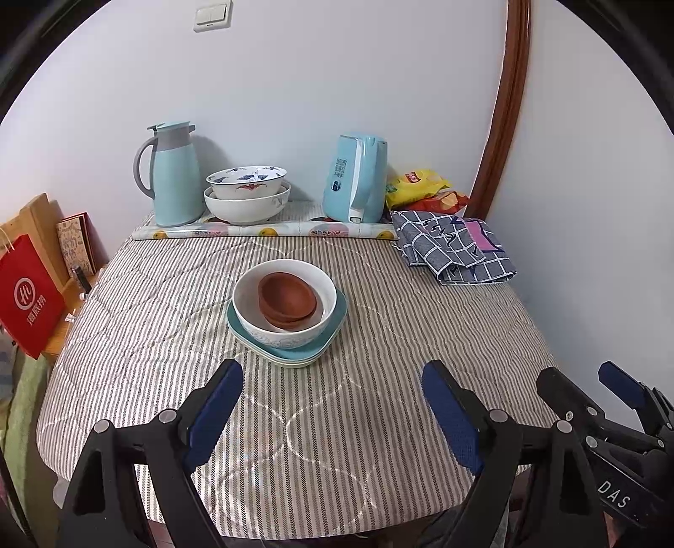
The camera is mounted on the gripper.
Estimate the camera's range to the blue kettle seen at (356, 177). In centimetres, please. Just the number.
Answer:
48.8
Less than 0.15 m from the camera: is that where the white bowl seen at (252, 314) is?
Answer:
No
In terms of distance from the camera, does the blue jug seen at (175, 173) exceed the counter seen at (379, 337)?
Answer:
Yes
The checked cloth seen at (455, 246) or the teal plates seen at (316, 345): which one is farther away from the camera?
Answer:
checked cloth
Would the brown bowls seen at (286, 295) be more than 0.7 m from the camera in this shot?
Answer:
No
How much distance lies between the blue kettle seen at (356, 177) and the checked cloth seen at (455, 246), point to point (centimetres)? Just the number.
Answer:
25.6
